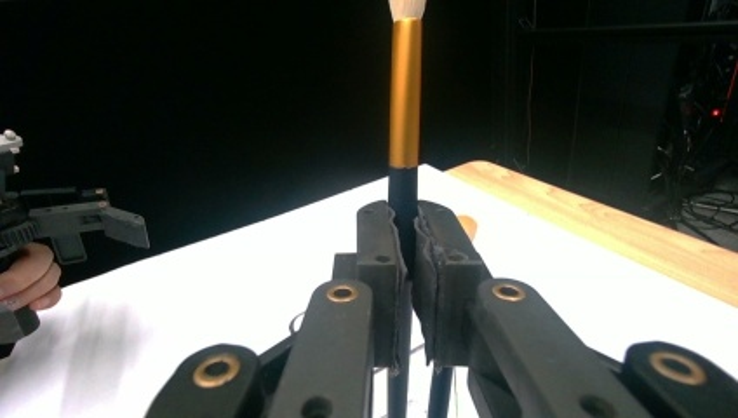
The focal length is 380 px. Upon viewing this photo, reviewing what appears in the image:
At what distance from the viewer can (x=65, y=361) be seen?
1.032ft

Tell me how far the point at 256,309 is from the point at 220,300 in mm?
44

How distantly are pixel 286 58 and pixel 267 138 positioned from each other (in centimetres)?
20.7

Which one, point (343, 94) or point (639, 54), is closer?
point (343, 94)

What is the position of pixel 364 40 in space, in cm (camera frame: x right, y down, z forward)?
(-1.0, -45.9, 103.3)

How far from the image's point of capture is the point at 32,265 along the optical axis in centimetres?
28.4

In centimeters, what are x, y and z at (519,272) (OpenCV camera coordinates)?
(12.9, 5.4, 32.2)

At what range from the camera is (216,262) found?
1.354 feet

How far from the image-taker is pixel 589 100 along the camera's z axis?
1.352 m

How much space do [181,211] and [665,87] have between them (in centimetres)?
146.8

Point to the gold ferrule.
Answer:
[404, 96]

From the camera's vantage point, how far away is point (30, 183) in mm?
797

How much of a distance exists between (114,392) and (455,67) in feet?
3.862

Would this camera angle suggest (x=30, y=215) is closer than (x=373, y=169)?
Yes

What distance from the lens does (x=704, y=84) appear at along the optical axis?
1.405 m

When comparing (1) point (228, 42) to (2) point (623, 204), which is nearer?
(1) point (228, 42)

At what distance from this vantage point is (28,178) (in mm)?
793

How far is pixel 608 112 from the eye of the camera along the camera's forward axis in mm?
1318
